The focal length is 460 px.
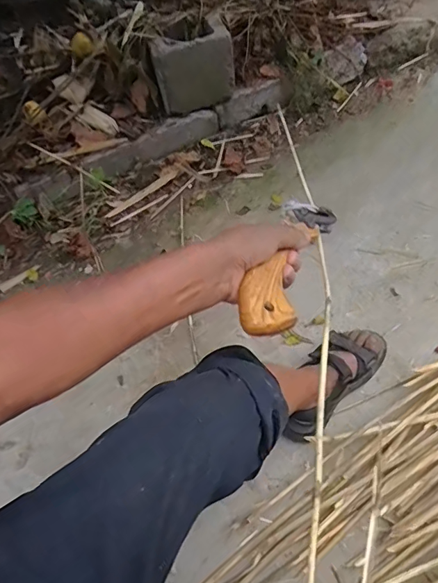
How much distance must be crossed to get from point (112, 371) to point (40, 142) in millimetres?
731

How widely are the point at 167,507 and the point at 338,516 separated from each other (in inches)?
17.94

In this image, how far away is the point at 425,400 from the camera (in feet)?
2.739

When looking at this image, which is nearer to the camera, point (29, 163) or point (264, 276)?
point (264, 276)

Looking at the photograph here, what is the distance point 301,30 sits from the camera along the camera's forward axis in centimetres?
144.6

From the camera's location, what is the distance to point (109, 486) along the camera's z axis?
416 millimetres

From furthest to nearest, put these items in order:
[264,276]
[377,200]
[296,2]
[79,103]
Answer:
[296,2], [79,103], [377,200], [264,276]

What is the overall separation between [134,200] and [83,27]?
540 millimetres

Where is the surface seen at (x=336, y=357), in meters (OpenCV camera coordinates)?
(0.215, 0.120, 0.846)

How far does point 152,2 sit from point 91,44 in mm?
267

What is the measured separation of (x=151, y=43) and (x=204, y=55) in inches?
6.10

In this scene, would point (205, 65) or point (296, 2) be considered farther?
point (296, 2)

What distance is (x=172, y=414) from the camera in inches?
17.56

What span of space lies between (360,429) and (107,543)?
0.546m

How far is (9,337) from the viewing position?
13.10 inches

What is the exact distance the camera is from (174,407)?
17.76 inches

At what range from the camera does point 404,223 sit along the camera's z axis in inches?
46.87

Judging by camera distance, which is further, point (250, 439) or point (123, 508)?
point (250, 439)

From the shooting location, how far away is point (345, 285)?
1068 millimetres

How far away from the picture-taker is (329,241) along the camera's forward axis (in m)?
1.141

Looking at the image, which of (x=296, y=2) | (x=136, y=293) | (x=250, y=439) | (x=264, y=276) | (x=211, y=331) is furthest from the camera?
(x=296, y=2)

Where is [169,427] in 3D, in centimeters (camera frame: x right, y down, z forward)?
(-4.6, 12.9, 43.8)

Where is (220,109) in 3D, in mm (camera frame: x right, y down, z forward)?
(3, -555, 1410)
